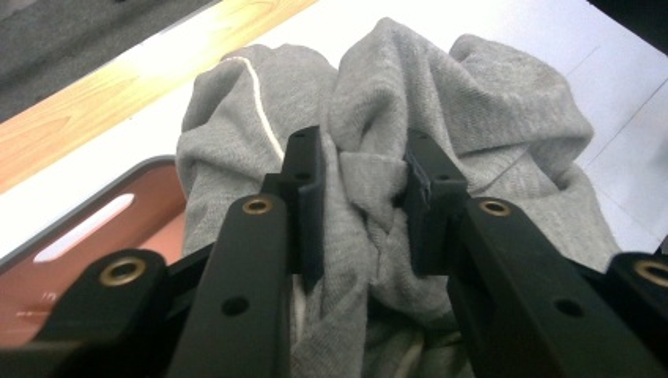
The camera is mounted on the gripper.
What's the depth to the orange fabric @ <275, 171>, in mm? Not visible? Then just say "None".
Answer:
None
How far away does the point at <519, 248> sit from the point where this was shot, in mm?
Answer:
67
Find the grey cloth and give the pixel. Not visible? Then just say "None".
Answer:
<441, 103>
